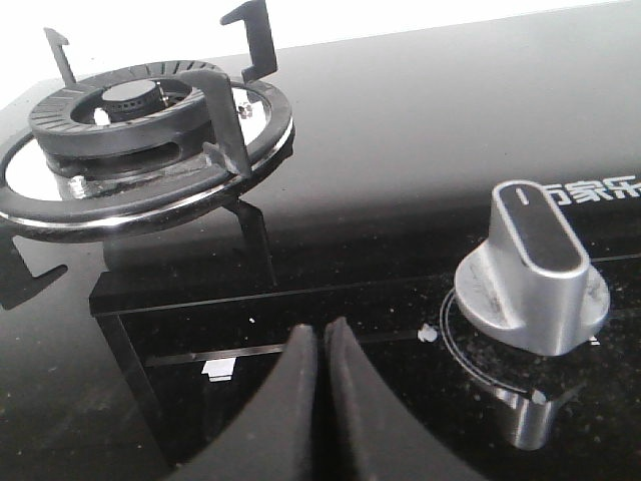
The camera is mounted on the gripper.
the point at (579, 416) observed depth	14.6 cm
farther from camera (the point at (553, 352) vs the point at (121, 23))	the point at (121, 23)
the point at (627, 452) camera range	13.6 cm
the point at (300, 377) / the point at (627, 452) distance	10.6 cm
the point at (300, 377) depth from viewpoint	8.7 cm
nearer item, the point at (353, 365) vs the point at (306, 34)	the point at (353, 365)
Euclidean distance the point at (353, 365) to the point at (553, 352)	7.7 cm
